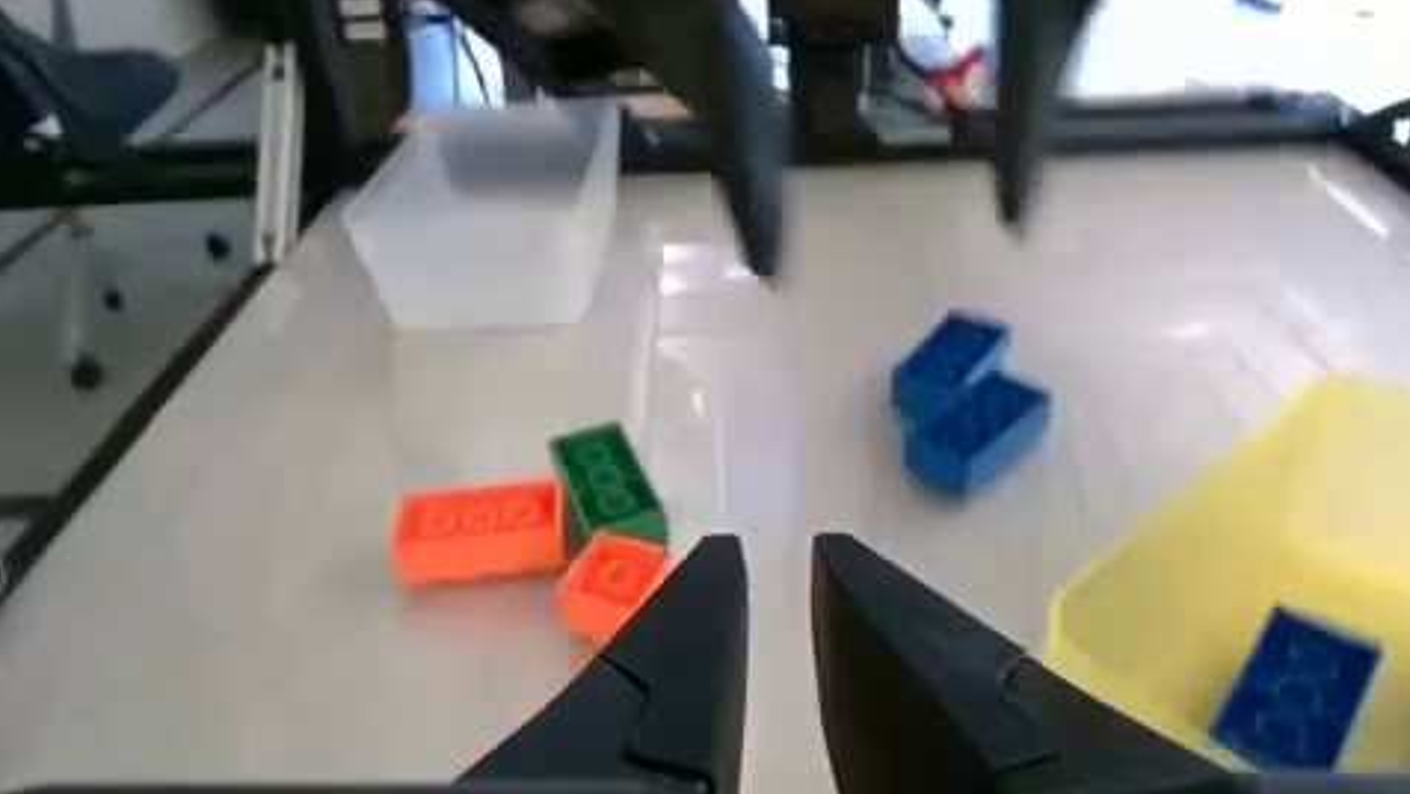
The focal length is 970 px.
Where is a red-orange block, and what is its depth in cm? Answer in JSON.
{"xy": [484, 531], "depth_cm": 36.2}
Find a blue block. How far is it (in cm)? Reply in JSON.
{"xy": [1292, 700], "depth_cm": 28.7}
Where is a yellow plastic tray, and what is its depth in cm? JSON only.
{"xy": [1393, 514], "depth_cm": 33.6}
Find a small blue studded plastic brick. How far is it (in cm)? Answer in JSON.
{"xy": [958, 354], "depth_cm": 44.2}
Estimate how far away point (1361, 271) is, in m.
0.531
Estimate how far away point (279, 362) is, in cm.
51.6
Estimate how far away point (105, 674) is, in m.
0.346
